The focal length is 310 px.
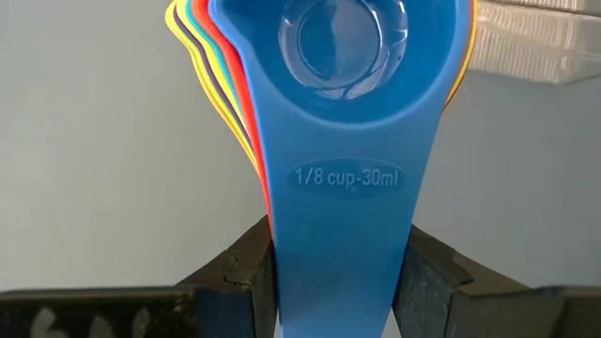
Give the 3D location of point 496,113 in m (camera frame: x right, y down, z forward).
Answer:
(0.150, -0.046, 0.234)

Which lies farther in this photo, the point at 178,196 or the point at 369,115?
the point at 178,196

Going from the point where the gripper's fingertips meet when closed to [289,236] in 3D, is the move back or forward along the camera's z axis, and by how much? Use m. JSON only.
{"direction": "back", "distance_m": 0.032}

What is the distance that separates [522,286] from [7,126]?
37.5 cm

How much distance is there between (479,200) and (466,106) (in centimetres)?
7.3

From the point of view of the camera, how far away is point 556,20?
0.741 ft

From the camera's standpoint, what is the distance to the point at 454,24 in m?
0.063

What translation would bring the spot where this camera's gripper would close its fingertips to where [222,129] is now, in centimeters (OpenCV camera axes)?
(-7.7, -5.5, 14.1)

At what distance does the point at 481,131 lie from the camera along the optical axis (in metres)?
0.234

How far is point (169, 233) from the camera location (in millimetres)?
252

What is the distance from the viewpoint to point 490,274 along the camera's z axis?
6.3 cm

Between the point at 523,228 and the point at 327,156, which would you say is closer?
the point at 327,156

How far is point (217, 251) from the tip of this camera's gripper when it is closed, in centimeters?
16.6

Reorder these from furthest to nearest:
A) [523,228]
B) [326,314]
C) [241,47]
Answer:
[523,228] > [326,314] > [241,47]

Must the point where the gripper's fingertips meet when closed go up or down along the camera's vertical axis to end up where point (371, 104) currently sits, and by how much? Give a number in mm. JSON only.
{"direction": "up", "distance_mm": 35}

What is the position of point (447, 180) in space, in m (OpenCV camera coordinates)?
(0.112, 0.007, 0.235)

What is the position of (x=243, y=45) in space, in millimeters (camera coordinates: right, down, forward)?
(-12, -26, 61)

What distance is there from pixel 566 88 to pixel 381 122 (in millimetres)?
253

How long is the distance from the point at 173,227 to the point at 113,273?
0.066 metres

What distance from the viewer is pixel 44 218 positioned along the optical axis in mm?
262

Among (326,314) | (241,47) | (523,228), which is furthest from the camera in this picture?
(523,228)

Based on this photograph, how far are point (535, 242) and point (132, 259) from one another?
321 mm

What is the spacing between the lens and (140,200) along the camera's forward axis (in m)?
0.254

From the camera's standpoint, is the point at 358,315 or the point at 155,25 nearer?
the point at 358,315

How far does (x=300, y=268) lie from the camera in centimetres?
8.2

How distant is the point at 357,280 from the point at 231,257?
0.037 metres

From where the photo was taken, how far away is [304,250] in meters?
0.080
